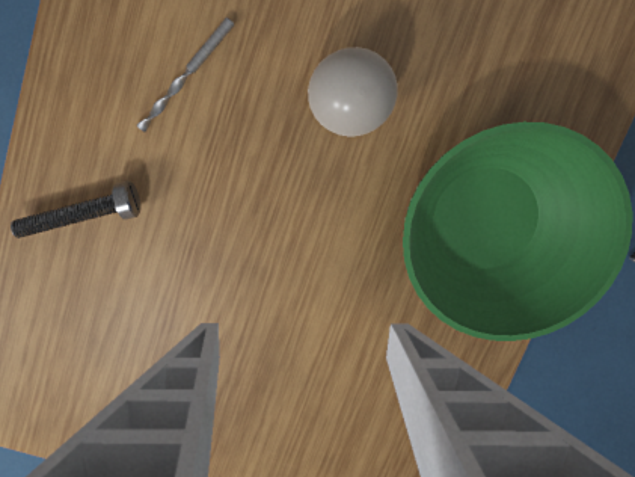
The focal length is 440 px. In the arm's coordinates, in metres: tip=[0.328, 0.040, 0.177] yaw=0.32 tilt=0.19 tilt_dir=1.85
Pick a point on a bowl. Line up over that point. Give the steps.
Bowl: pixel (518, 231)
Where the gripper would land: (278, 205)
Offset right in the image ≈ 0.124 m
Offset up in the image ≈ -0.013 m
Image right, in the arm's axes = (cos(yaw), sin(yaw)) = (cos(0.32), sin(0.32)) = (0.949, 0.315)
Image up, in the arm's axes = (-sin(yaw), cos(yaw)) = (-0.315, 0.949)
Move = offset right * image right + offset up * image up = 0.124 * (0.949, 0.315) + (-0.013) * (-0.315, 0.949) = (0.122, 0.027) m
Target = tip + move = (0.328, 0.040) + (0.122, 0.027) = (0.450, 0.067) m
Distance to move = sqrt(0.122^2 + 0.027^2) = 0.125 m
Lined up before the move (within 0.02 m)? 0.125 >= 0.02, so no
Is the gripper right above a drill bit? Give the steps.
Drill bit: pixel (189, 70)
Where the gripper would land: (278, 205)
Offset right in the image ≈ -0.045 m
Offset up in the image ≈ 0.069 m
Image right, in the arm's axes = (cos(yaw), sin(yaw)) = (cos(0.32), sin(0.32)) = (0.949, 0.315)
Image up, in the arm's axes = (-sin(yaw), cos(yaw)) = (-0.315, 0.949)
Move = offset right * image right + offset up * image up = -0.045 * (0.949, 0.315) + 0.069 * (-0.315, 0.949) = (-0.064, 0.051) m
Target = tip + move = (0.328, 0.040) + (-0.064, 0.051) = (0.264, 0.091) m
Distance to move = sqrt((-0.064)^2 + 0.051^2) = 0.082 m
Lined up (within 0.02 m)? 0.082 >= 0.02, so no
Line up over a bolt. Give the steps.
Bolt: pixel (103, 206)
Where the gripper would land: (278, 205)
Offset right in the image ≈ -0.088 m
Offset up in the image ≈ 0.003 m
Image right, in the arm's axes = (cos(yaw), sin(yaw)) = (cos(0.32), sin(0.32)) = (0.949, 0.315)
Image up, in the arm's axes = (-sin(yaw), cos(yaw)) = (-0.315, 0.949)
Move = offset right * image right + offset up * image up = -0.088 * (0.949, 0.315) + 0.003 * (-0.315, 0.949) = (-0.084, -0.025) m
Target = tip + move = (0.328, 0.040) + (-0.084, -0.025) = (0.244, 0.015) m
Distance to move = sqrt((-0.084)^2 + (-0.025)^2) = 0.088 m
Lined up before the move (within 0.02 m)? 0.088 >= 0.02, so no
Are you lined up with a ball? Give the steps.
Ball: pixel (352, 91)
Where the gripper would land: (278, 205)
Offset right in the image ≈ 0.028 m
Offset up in the image ≈ 0.058 m
Image right, in the arm's axes = (cos(yaw), sin(yaw)) = (cos(0.32), sin(0.32)) = (0.949, 0.315)
Image up, in the arm's axes = (-sin(yaw), cos(yaw)) = (-0.315, 0.949)
Move = offset right * image right + offset up * image up = 0.028 * (0.949, 0.315) + 0.058 * (-0.315, 0.949) = (0.008, 0.064) m
Target = tip + move = (0.328, 0.040) + (0.008, 0.064) = (0.336, 0.104) m
Distance to move = sqrt(0.008^2 + 0.064^2) = 0.064 m
Lined up (within 0.02 m)? 0.064 >= 0.02, so no
